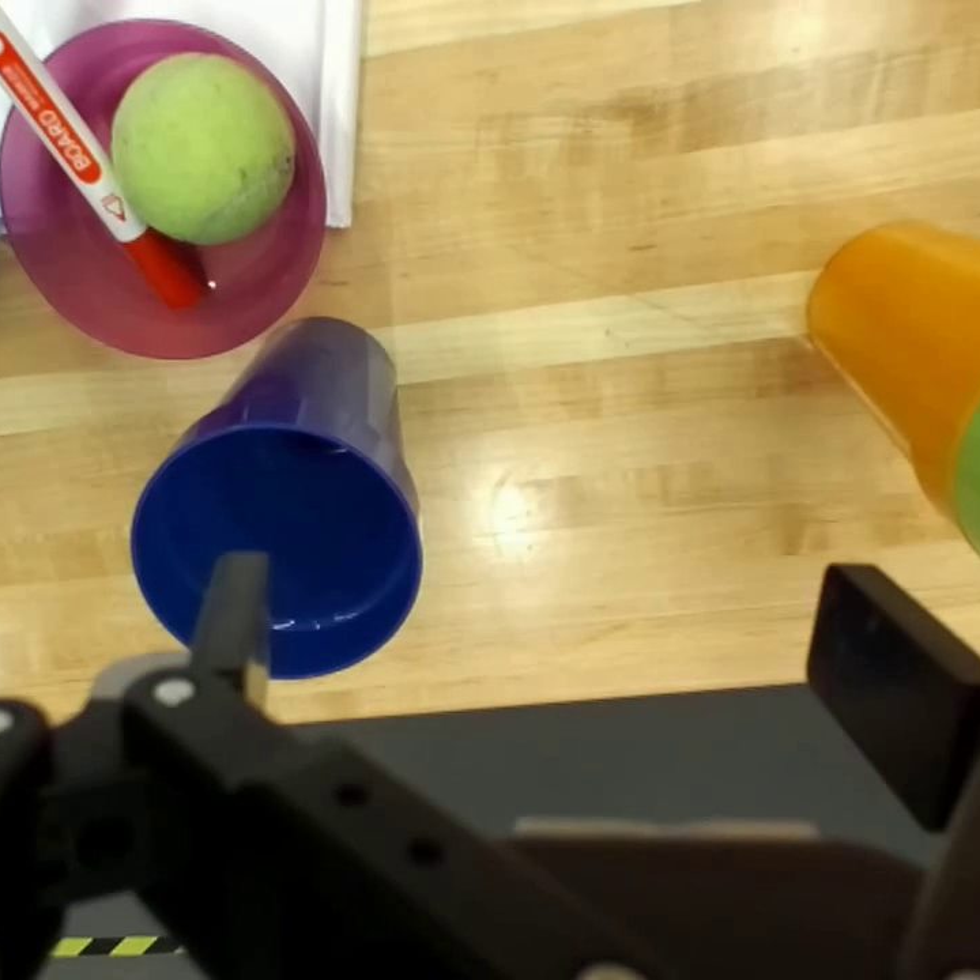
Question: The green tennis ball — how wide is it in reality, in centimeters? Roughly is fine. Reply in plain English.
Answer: The width across the green tennis ball works out to 6 cm.

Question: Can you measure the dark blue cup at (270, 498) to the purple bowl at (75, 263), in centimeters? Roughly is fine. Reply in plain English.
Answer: As the crow flies, the dark blue cup at (270, 498) to the purple bowl at (75, 263) is 12 cm.

